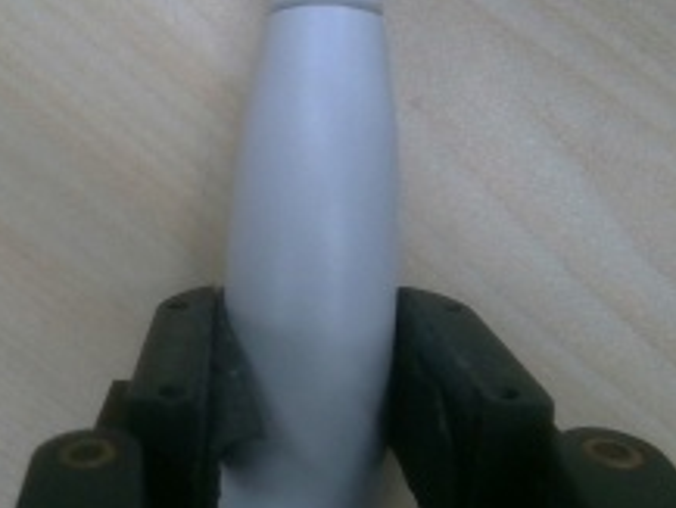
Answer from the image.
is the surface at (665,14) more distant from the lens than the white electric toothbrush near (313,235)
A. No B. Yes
B
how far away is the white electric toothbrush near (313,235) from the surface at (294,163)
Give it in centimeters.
0.9 centimeters
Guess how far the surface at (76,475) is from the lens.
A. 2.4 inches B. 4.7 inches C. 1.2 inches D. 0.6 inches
A
